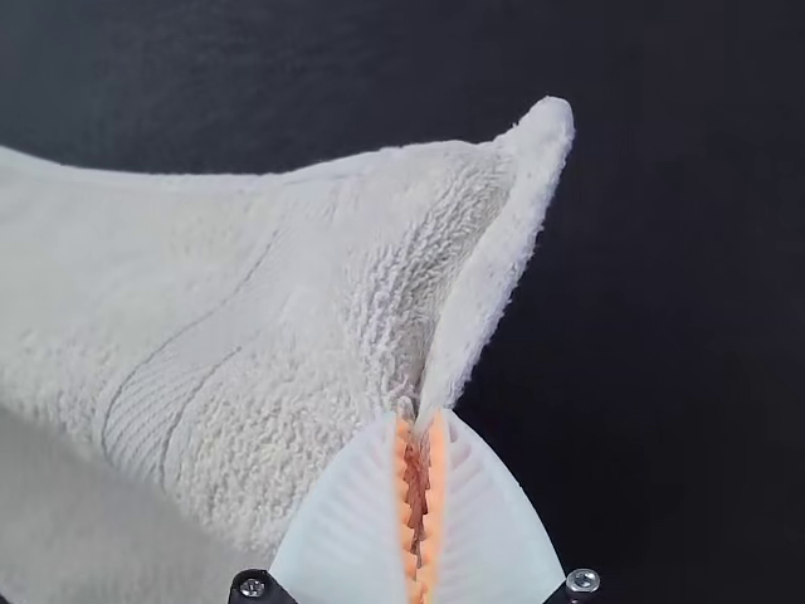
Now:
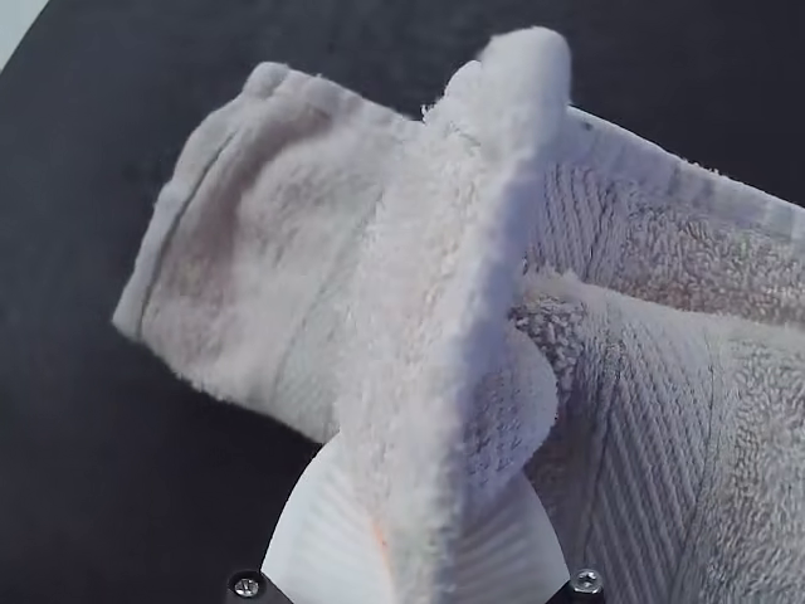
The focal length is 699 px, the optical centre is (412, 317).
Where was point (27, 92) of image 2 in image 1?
out of view
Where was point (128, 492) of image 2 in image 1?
out of view
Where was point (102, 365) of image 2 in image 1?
out of view
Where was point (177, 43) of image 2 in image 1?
out of view
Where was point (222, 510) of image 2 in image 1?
out of view
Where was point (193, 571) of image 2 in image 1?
out of view
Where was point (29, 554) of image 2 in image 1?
out of view
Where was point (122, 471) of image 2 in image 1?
out of view
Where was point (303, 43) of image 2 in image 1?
out of view
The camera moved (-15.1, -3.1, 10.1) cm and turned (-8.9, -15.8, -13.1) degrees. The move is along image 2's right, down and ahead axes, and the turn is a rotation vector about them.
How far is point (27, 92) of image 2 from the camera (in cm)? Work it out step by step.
Same point in image 1: out of view, so can't triangulate
Estimated depth ~ 36.3 cm
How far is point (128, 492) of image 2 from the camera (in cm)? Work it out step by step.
Same point in image 1: out of view, so can't triangulate
Estimated depth ~ 24.0 cm
